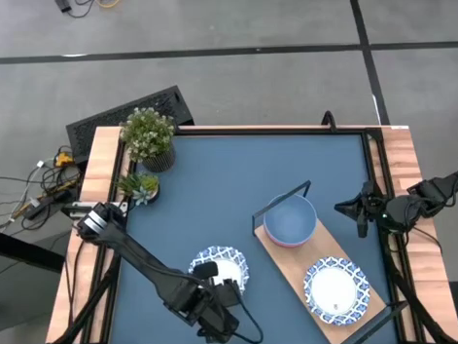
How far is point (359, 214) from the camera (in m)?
0.80
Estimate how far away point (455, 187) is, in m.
0.78
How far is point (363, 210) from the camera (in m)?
0.84
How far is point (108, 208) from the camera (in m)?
0.68
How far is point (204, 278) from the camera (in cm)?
76.6
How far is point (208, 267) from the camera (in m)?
0.77
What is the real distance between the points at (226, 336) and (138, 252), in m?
0.24
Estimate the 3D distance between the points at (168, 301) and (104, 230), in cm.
18.9
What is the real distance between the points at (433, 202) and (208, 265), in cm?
57.3
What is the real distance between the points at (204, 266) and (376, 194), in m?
0.47
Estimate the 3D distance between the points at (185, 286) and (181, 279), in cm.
1.7
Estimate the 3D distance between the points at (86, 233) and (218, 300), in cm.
32.5
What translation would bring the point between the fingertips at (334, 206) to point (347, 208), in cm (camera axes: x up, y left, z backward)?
-0.2, -2.4, 3.8
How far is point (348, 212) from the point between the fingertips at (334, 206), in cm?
4.6
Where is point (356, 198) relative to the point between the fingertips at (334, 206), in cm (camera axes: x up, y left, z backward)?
2.5, -5.2, 2.9
